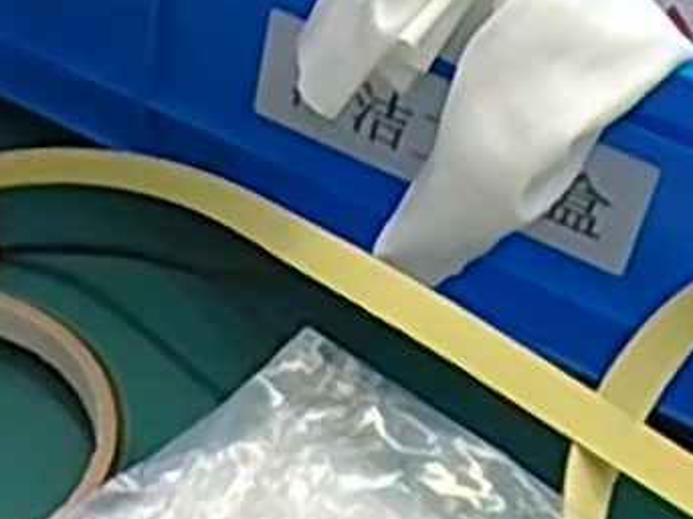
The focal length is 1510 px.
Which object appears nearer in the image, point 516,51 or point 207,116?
point 516,51

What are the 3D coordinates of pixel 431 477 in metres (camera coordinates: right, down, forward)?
(0.016, 0.042, 0.296)

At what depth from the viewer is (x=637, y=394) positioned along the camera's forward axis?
30.9 cm

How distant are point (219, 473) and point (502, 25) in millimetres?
107

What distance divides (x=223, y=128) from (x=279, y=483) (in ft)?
0.390

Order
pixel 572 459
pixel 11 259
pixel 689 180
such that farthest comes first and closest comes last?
1. pixel 11 259
2. pixel 689 180
3. pixel 572 459

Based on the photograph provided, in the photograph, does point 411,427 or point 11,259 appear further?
point 11,259

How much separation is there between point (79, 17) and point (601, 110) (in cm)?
16.9

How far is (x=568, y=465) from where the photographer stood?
0.984ft

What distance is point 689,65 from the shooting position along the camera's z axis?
0.313 metres

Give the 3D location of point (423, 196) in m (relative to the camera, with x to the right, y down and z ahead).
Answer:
(0.016, -0.013, 0.312)

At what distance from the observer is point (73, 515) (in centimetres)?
29.5

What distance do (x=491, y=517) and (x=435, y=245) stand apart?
58 millimetres

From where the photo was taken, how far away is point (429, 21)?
0.316m

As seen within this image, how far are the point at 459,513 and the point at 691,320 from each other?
0.206ft

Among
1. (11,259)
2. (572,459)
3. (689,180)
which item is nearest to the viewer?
(572,459)

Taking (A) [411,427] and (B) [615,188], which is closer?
(A) [411,427]

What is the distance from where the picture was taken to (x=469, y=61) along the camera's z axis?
0.309 meters

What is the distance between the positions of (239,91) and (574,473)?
0.453ft

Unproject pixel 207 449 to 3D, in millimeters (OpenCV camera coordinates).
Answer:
(-28, 39, 308)

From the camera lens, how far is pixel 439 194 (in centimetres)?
30.9

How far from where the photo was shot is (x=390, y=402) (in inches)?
12.43

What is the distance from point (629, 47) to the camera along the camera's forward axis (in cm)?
31.0
